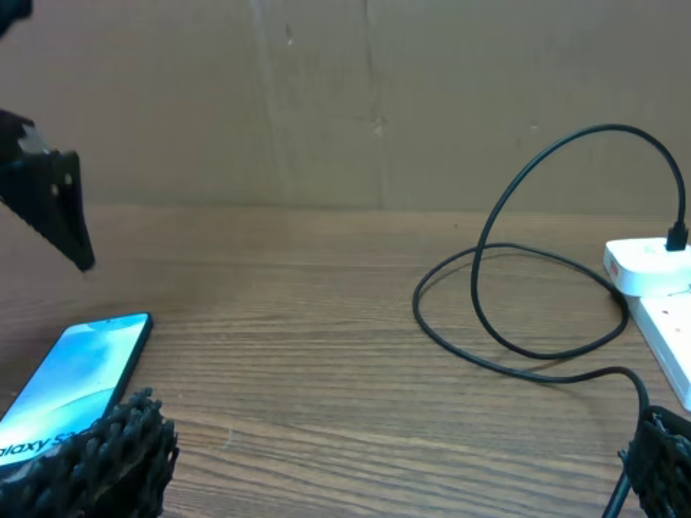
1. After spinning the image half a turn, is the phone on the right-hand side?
yes
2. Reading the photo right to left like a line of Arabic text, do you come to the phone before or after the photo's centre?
after
